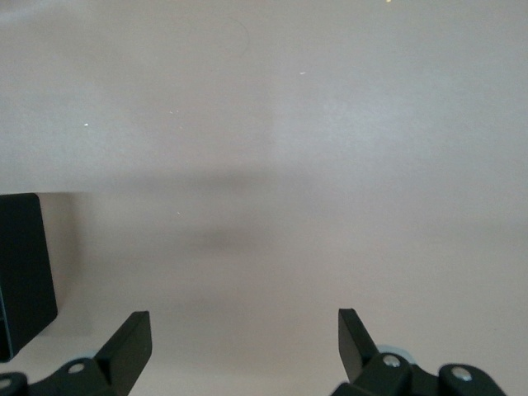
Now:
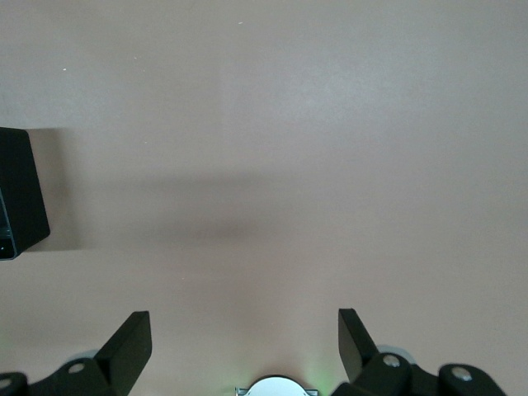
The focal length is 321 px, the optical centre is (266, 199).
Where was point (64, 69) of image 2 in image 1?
[86, 124]
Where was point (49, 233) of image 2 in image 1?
[56, 316]
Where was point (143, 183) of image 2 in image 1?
[173, 261]
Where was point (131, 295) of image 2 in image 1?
[151, 393]
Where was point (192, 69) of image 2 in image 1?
[242, 127]
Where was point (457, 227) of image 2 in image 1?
out of view
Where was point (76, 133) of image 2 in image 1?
[95, 198]
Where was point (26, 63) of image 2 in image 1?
[43, 115]
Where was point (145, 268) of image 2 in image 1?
[170, 362]
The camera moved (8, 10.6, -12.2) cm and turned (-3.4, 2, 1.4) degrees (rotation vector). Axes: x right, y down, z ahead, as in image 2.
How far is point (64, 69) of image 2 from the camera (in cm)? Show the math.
In image 1: (86, 124)
Lens distortion: small
Without the rotation = (86, 124) rotated by (3.4, -2, -1.4) degrees = (66, 107)
Shift in y = 107 − 69 = 38 px
Pixels from centre = 107 − 199 = -92 px
Depth = (focal length × move down − pixels from centre × move ahead) ÷ shift = (321 × 10.6 − (-92) × (-12.2)) ÷ 38 = (3402.6 − 1122.4) ÷ 38 = 2280.2 ÷ 38 = 60.0 cm
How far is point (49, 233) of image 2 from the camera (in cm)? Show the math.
In image 1: (56, 316)
Lens distortion: small
Without the rotation = (56, 316) rotated by (3.4, -2, -1.4) degrees = (47, 303)
Shift in y = 303 − 233 = 70 px
Pixels from centre = 303 − 199 = 104 px
Depth = (focal length × move down − pixels from centre × move ahead) ÷ shift = (321 × 10.6 − 104 × (-12.2)) ÷ 70 = (3402.6 − (-1268.8)) ÷ 70 = 4671.4 ÷ 70 = 66.7 cm
